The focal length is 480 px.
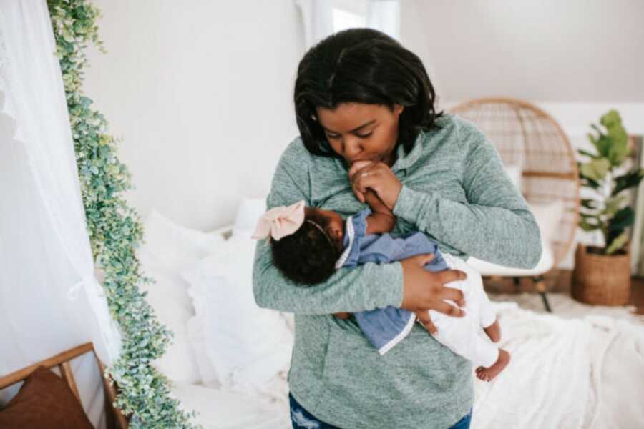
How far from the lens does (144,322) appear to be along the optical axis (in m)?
1.12

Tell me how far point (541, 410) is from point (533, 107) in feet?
7.72

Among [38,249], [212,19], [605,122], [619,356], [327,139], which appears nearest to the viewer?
[327,139]

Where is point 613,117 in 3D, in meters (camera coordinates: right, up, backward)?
(1.82, 0.61, -3.01)

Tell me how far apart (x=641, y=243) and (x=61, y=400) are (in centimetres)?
385

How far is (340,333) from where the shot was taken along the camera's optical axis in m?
0.87

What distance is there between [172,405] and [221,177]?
3.96 ft

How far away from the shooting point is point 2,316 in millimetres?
1170

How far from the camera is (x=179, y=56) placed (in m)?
1.93

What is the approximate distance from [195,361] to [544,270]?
2255 millimetres

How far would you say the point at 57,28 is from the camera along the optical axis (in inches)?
36.8

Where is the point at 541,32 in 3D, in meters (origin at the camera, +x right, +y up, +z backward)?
(1.52, 1.27, -3.35)

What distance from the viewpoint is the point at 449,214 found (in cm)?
80

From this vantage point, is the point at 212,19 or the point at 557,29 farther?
the point at 557,29

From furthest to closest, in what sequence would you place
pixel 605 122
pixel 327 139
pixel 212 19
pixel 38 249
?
1. pixel 605 122
2. pixel 212 19
3. pixel 38 249
4. pixel 327 139

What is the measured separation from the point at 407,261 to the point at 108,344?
0.73m

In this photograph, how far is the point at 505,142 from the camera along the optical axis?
152 inches

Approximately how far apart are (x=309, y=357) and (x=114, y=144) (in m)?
0.64

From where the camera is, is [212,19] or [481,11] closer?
[212,19]

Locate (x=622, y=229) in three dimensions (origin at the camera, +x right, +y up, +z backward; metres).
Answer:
(1.97, -0.10, -3.17)

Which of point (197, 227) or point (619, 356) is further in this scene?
point (197, 227)

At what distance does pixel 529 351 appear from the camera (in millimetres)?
1833

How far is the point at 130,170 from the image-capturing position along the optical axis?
1.75 meters
